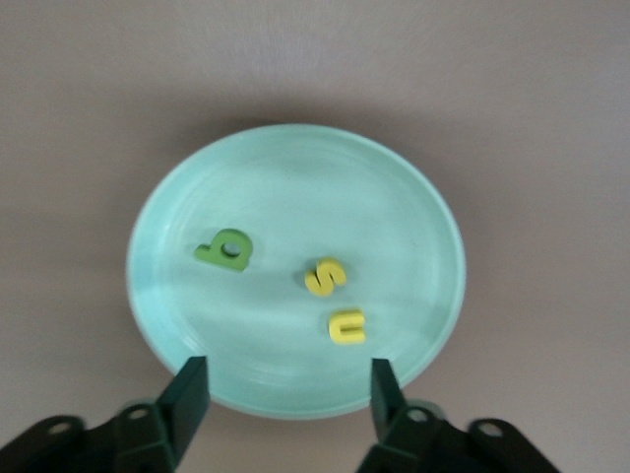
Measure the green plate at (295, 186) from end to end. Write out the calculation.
Real size: about 19.7 cm
Endpoints: (126, 271), (466, 271)
Size in pixels = 466 - 126 = 340 px
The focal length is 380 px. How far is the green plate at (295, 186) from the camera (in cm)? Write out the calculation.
Depth = focal length * real size / size in pixels = 380 * 19.7 / 340 = 22.0 cm
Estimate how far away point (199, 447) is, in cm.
31.1
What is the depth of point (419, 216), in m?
0.23
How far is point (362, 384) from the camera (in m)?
0.27
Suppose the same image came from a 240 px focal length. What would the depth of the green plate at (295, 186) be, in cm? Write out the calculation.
Depth = focal length * real size / size in pixels = 240 * 19.7 / 340 = 13.9 cm
